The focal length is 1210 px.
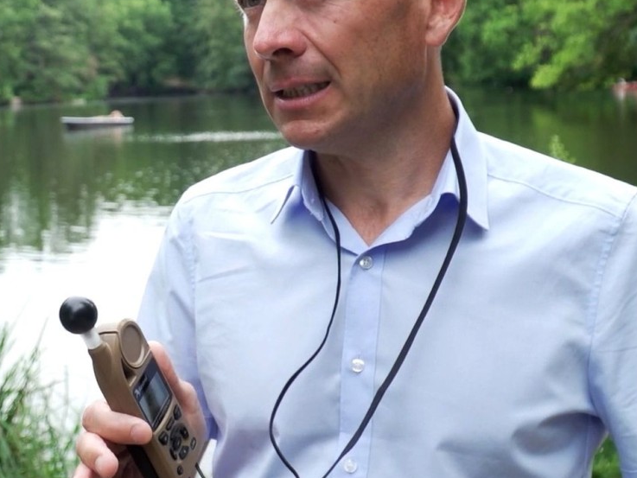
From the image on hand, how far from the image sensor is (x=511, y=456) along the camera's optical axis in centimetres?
152

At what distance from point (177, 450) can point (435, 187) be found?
0.48 metres

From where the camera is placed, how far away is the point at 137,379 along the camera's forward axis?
138 cm

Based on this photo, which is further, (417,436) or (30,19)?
(30,19)

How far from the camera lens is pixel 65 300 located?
51.1 inches

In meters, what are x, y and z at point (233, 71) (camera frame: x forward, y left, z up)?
(62.81, 4.42, 8.76)

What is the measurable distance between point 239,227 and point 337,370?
27 cm

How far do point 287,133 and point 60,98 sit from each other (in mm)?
68482

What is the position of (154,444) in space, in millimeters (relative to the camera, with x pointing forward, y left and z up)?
(1429, 196, -246)

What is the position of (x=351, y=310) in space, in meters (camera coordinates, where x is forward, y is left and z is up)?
(1.58, -0.04, -0.09)

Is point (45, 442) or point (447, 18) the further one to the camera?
point (45, 442)

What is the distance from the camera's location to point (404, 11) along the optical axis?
1628 mm

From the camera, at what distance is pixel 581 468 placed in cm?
158

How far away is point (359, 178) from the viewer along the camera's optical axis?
5.54 ft

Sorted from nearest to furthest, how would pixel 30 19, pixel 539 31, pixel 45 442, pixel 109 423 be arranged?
pixel 109 423 → pixel 45 442 → pixel 539 31 → pixel 30 19

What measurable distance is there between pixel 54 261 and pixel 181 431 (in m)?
12.3

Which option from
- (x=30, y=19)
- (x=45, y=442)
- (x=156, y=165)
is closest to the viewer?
(x=45, y=442)

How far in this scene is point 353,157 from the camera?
1.67 meters

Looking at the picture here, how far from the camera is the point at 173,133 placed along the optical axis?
3351 centimetres

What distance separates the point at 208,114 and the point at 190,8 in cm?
3538

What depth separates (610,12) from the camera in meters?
32.5

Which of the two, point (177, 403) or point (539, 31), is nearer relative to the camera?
point (177, 403)

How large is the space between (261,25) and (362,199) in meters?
0.28
